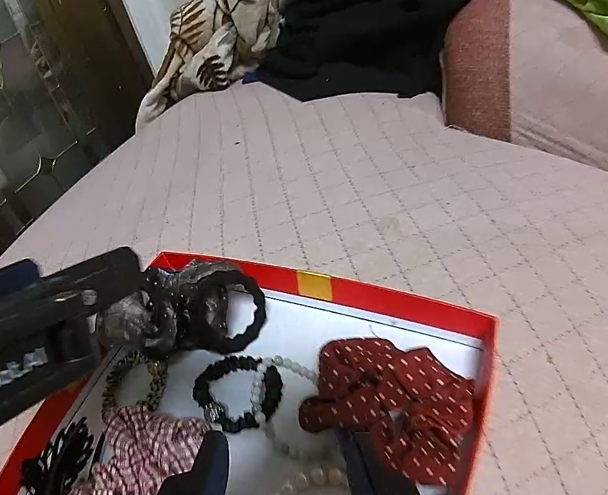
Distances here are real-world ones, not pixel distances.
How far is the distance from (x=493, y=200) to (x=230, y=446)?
315mm

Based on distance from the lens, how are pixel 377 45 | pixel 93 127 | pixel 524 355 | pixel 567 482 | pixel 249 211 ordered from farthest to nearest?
pixel 93 127 > pixel 377 45 > pixel 249 211 > pixel 524 355 > pixel 567 482

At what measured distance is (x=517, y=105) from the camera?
0.437 metres

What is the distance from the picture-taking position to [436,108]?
54.3 centimetres

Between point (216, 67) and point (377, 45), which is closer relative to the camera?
point (377, 45)

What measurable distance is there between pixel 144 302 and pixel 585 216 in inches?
15.46

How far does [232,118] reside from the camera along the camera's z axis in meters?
0.598

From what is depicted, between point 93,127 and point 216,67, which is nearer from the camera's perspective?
point 216,67

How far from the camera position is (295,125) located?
52.5cm

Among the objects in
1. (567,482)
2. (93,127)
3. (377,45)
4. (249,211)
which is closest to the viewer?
(567,482)

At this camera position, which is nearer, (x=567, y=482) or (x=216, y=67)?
(x=567, y=482)

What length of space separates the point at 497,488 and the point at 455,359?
83 mm

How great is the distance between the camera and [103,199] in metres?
0.520

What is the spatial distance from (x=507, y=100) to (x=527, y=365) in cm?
37.3

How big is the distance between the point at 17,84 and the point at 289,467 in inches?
40.97

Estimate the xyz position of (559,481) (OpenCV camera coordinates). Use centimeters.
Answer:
(14.5, 11.8, 15.5)

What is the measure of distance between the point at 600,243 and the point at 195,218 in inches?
15.73

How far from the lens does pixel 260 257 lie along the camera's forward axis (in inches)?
13.27

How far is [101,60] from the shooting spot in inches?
36.08

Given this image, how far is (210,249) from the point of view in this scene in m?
0.360

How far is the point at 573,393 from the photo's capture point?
193 mm

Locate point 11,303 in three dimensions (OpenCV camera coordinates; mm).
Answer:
(-78, 10, 84)

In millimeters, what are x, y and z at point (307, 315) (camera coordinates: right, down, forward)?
(2, 47, 268)
